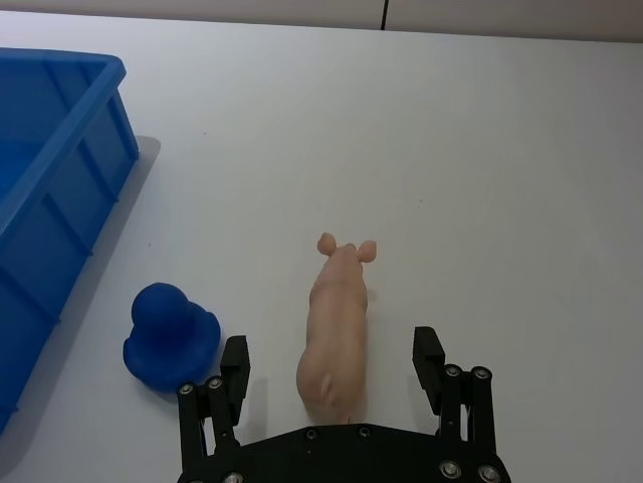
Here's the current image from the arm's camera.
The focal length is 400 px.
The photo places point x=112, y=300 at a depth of 232 millimetres.
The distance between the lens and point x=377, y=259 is 260 millimetres.
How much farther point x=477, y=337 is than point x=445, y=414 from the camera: 90 millimetres.
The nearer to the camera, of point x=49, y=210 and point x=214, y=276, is point x=49, y=210.
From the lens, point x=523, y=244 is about 272 millimetres away.
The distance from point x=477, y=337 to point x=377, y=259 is 76 millimetres.
